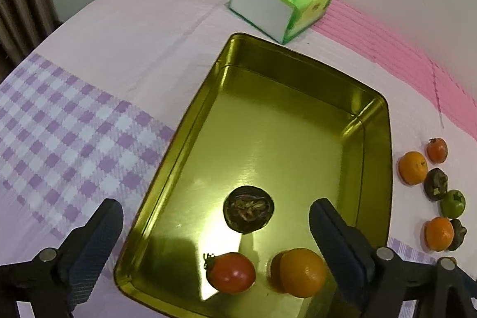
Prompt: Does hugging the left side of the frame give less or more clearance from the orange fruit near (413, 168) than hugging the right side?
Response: More

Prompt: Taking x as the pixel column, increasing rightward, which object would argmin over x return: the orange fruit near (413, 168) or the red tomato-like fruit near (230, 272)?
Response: The red tomato-like fruit

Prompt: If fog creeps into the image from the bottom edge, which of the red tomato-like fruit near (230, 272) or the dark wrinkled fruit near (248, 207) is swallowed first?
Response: The red tomato-like fruit

